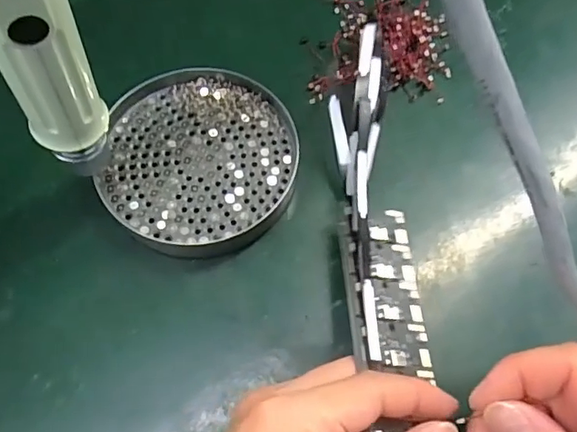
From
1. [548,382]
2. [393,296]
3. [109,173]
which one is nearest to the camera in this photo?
[548,382]

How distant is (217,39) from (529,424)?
0.964 ft

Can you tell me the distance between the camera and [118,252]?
291mm

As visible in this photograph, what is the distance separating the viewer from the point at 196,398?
0.832ft

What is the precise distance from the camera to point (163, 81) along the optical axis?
1.064 ft

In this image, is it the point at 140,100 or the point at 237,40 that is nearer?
the point at 140,100

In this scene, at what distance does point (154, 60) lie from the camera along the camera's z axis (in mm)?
344

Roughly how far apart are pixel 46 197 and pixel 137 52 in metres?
0.12

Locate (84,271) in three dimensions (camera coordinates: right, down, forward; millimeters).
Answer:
(-113, 30, 287)

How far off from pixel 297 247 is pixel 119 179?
108 millimetres

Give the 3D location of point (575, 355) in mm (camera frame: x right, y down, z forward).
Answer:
(105, 51, 191)

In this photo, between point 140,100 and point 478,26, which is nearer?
point 478,26

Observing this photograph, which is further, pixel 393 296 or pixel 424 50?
pixel 424 50

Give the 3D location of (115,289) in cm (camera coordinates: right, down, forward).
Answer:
(-9.4, 4.0, 28.1)

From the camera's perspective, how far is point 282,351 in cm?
26.4

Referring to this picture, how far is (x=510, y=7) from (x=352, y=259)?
229mm

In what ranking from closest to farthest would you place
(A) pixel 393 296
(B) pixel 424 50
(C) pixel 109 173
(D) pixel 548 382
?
(D) pixel 548 382 → (A) pixel 393 296 → (C) pixel 109 173 → (B) pixel 424 50

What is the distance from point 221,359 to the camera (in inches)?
10.32

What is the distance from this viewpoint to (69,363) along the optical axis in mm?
263

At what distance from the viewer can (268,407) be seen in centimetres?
19.2

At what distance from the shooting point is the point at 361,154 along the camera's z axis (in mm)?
278

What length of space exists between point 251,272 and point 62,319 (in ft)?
0.33

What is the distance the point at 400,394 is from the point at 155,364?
0.12m
